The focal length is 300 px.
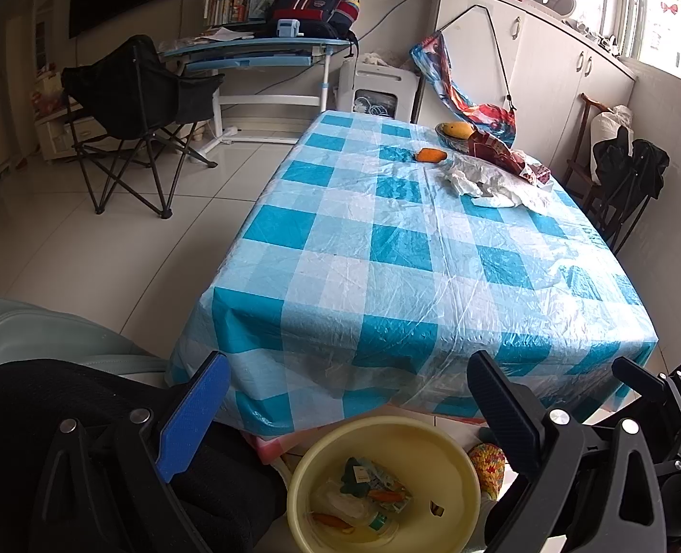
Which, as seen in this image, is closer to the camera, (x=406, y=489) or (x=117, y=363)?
(x=117, y=363)

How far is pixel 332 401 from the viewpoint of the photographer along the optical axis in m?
0.277

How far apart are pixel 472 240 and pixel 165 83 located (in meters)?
0.970

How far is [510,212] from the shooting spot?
0.333 meters

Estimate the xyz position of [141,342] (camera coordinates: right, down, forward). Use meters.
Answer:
(-0.495, 0.167, 0.602)

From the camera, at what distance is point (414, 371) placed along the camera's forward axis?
0.716 feet

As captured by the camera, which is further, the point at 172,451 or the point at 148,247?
the point at 148,247

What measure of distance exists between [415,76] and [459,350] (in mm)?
1288

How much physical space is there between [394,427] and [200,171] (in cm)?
128.0

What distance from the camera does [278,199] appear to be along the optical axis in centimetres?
29.0

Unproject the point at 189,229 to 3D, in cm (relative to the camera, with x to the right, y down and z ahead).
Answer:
(-51.4, -15.8, 90.2)

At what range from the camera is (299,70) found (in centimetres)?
122.1

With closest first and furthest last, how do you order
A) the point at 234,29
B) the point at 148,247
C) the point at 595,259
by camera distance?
the point at 595,259, the point at 148,247, the point at 234,29

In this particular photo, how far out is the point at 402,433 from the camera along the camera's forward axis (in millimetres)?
329

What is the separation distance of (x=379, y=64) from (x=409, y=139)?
93.9 cm

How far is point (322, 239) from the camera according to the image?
252 millimetres

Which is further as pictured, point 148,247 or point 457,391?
point 148,247

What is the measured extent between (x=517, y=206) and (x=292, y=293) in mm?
325

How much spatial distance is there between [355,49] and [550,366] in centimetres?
129.4

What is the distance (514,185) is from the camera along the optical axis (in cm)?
33.5

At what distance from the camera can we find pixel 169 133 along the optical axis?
3.552ft

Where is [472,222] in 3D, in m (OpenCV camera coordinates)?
(0.147, -0.060, 0.304)

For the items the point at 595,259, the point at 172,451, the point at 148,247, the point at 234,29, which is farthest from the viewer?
the point at 234,29
